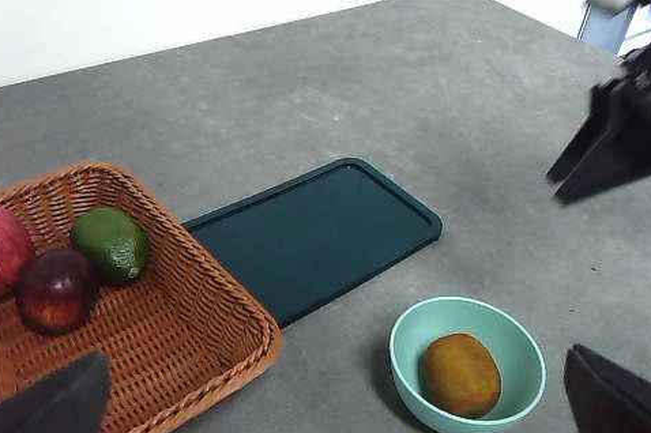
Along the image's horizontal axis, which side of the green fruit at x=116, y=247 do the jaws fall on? right
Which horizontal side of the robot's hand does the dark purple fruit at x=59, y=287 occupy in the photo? left
